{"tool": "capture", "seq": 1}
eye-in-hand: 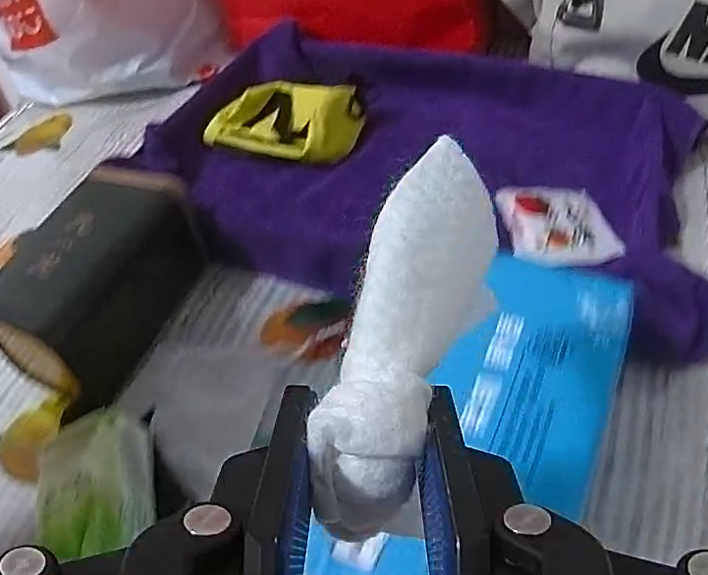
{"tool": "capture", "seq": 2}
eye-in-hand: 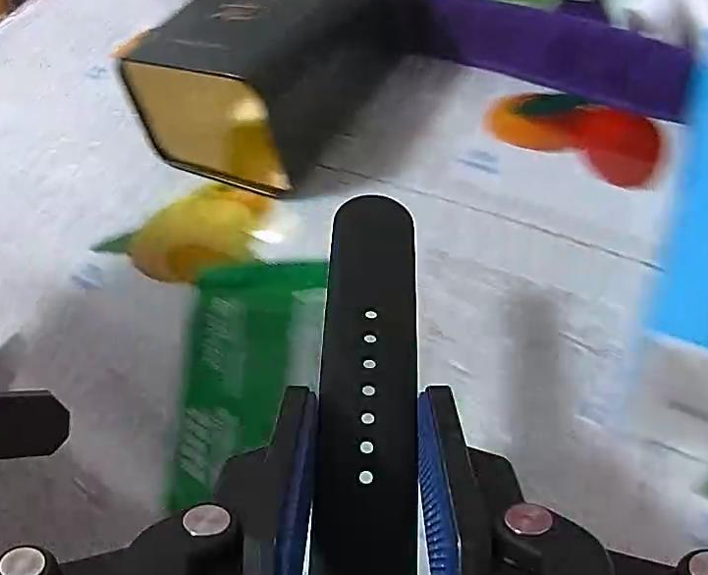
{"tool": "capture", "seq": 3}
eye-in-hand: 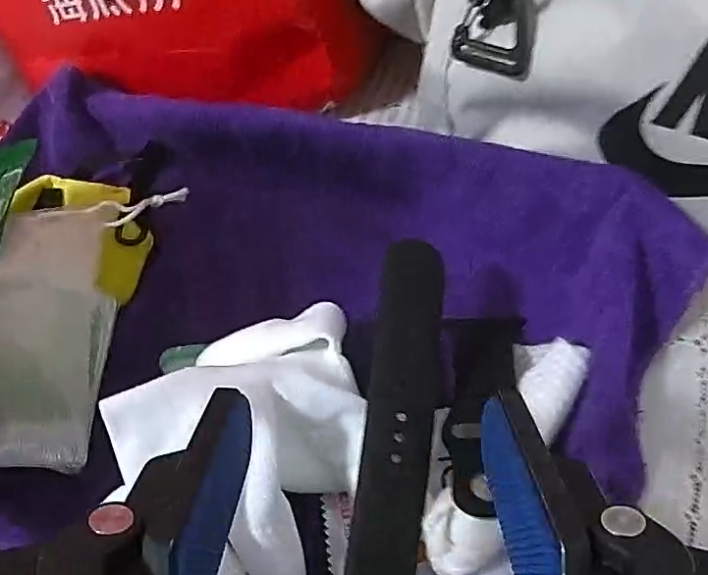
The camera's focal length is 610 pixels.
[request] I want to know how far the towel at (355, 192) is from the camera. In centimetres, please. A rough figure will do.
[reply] 26 centimetres.
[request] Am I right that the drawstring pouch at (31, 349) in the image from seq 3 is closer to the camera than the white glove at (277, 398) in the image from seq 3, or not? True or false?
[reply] False
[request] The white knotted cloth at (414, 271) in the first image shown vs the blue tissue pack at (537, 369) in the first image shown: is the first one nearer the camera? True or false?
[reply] True
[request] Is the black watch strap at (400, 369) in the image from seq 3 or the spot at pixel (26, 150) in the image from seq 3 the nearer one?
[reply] That's the black watch strap at (400, 369) in the image from seq 3.
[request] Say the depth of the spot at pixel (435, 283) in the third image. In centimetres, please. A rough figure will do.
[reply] About 20 centimetres.
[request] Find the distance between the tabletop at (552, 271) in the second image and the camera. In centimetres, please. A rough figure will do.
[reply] That's 21 centimetres.
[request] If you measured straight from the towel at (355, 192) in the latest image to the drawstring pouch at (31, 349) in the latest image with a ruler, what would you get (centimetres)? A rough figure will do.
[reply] Looks like 15 centimetres.
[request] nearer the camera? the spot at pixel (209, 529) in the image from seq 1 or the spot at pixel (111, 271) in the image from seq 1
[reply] The spot at pixel (209, 529) in the image from seq 1, by the look of it.
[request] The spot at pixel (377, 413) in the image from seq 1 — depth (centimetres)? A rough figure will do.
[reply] 10 centimetres, roughly.
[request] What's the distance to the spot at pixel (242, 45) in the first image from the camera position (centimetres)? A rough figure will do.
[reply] 52 centimetres from the camera.
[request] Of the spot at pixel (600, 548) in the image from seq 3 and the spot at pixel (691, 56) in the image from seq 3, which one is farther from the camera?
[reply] The more distant is the spot at pixel (691, 56) in the image from seq 3.
